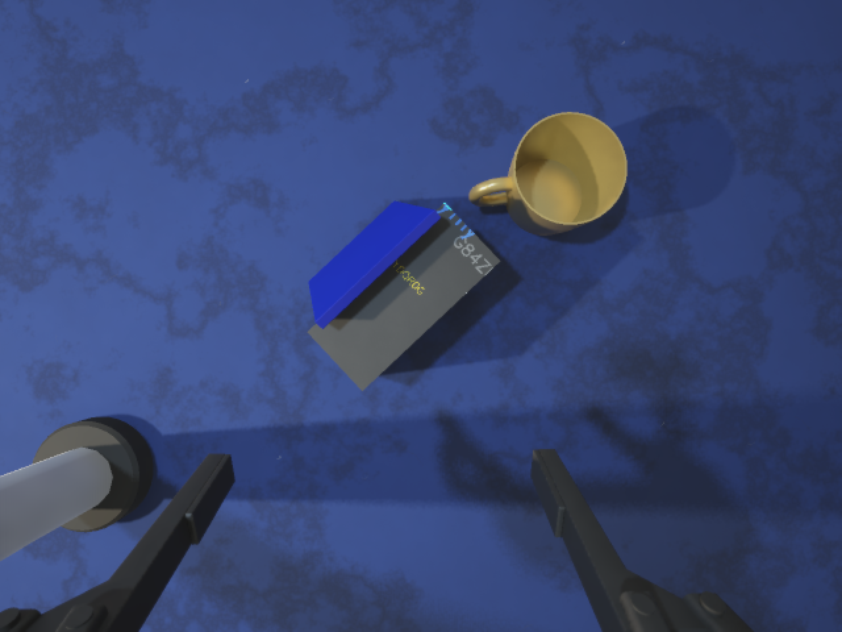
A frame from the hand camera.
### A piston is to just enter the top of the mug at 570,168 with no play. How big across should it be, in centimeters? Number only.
8

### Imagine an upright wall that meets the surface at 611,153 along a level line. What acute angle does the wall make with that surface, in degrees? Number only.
3

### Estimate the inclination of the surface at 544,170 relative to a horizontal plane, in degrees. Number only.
0

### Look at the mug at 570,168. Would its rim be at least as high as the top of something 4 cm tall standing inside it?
yes

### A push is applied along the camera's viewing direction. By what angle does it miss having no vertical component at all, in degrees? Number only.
89

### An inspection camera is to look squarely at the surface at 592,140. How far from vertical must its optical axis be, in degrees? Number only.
86

